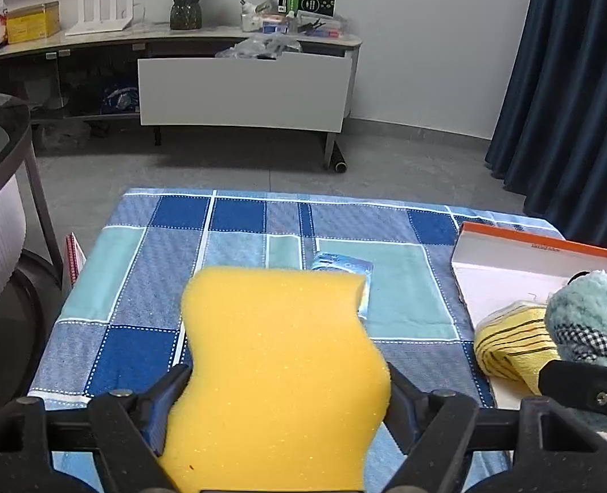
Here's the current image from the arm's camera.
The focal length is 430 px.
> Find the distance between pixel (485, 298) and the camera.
328 millimetres
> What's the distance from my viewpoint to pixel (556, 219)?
1091 millimetres
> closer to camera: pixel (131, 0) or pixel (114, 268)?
pixel (114, 268)
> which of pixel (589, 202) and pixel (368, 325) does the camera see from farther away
pixel (589, 202)
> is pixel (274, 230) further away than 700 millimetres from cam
no
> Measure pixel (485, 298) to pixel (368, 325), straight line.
111 millimetres
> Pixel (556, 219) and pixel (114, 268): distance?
1184 millimetres
